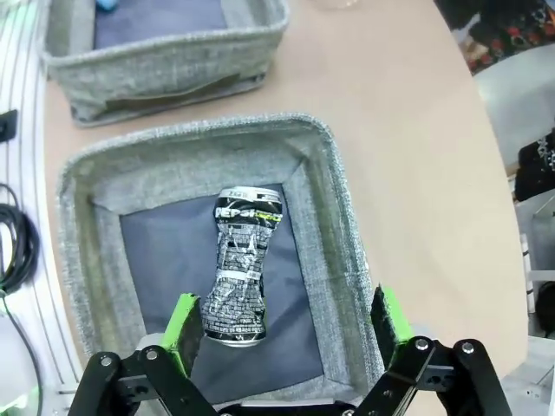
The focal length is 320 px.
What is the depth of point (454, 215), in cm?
35.6
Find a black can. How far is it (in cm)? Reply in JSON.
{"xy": [241, 264], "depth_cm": 25.5}
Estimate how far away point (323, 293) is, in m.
0.30
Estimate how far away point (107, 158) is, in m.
0.23
